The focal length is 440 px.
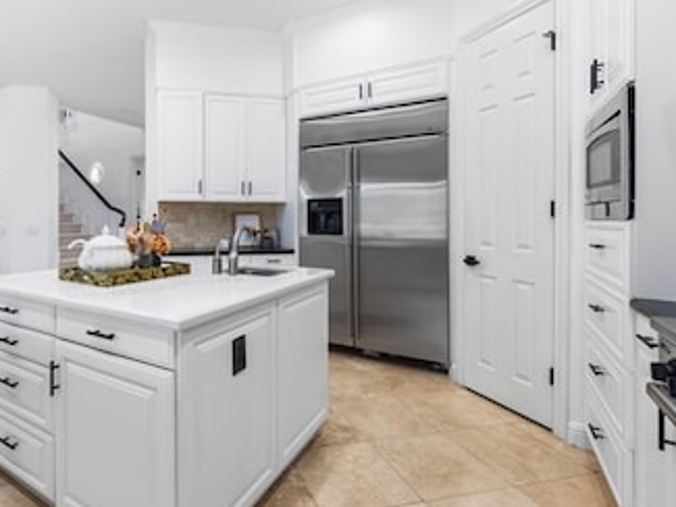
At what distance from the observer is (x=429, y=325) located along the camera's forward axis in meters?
3.38

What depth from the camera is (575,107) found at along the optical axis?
97.0 inches

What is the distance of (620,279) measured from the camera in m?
1.83

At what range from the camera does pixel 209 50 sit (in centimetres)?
340

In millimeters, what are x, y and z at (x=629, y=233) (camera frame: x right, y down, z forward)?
(911, -79, 1755)

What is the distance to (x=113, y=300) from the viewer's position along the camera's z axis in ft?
4.49

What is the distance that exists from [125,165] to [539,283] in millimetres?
7203

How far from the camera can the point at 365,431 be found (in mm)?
2482

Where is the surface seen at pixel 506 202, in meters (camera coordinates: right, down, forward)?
(0.89, -0.31, 2.85)

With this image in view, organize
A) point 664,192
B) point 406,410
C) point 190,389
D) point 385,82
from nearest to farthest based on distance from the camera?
point 190,389 → point 664,192 → point 406,410 → point 385,82

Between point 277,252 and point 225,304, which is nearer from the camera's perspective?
point 225,304

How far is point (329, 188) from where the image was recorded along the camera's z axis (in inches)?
140

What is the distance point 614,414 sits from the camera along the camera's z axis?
1894mm

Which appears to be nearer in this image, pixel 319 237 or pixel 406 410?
pixel 406 410

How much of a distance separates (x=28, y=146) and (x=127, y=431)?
4.63 m

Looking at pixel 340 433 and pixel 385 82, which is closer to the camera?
pixel 340 433

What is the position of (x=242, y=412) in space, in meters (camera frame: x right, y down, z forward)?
(-0.36, 0.55, 1.53)

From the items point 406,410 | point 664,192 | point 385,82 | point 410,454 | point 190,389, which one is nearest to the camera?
point 190,389

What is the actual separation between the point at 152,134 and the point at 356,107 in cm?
163

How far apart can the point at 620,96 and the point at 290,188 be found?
2.45 m

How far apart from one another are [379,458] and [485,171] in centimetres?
177

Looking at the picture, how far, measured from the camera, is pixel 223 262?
2077 mm

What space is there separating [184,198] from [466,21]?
2335mm
